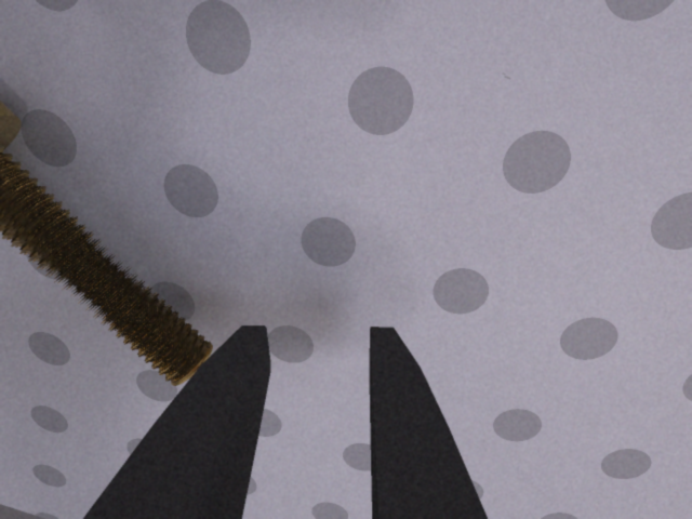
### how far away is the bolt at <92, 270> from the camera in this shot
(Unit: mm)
Close to 113 mm.

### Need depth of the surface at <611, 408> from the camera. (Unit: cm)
It's 13.8 cm away.

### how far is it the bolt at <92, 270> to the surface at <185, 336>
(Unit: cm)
It comes to 2.9 cm.

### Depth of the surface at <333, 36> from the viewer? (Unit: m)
Somewhere near 0.098 m.

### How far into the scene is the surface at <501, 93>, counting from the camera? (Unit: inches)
Close to 3.9 in.

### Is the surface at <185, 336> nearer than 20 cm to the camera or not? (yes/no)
Yes.

